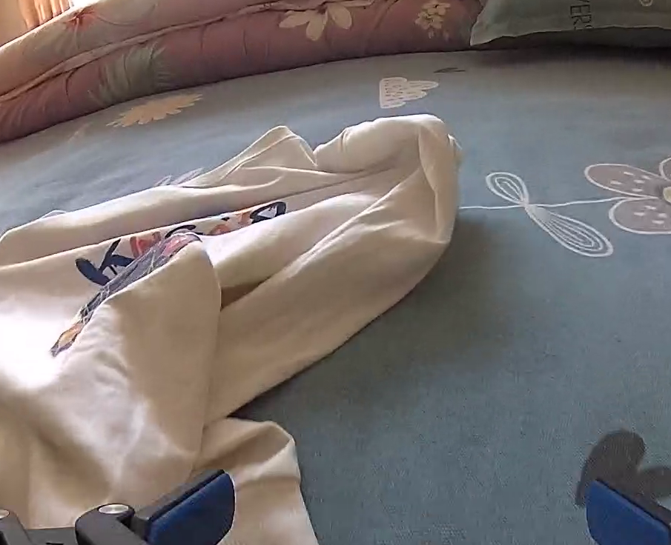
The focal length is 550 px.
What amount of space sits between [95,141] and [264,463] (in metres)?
0.658

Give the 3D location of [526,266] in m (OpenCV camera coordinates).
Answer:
(0.103, -0.005, 0.289)

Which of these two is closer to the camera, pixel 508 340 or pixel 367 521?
pixel 367 521

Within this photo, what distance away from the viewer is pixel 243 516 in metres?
0.188

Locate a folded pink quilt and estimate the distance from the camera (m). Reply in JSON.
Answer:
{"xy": [207, 41], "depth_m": 0.875}

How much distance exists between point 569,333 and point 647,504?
6.01 inches

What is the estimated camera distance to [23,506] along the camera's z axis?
0.568 ft

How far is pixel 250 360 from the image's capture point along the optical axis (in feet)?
0.826

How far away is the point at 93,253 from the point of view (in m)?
0.364

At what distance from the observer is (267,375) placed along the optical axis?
24.6 cm

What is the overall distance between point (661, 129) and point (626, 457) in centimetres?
39.0

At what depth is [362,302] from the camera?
27.0cm

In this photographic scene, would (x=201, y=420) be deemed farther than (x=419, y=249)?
No

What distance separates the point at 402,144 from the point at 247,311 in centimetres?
14.7

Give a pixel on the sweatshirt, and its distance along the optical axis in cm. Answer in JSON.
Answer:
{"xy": [133, 315], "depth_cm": 23.2}

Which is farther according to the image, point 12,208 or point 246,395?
point 12,208

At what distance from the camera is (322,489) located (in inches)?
7.67

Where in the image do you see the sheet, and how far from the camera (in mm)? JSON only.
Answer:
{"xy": [653, 360], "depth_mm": 212}

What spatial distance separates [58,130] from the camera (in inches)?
35.09

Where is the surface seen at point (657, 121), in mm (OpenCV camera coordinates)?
(306, -160, 463)
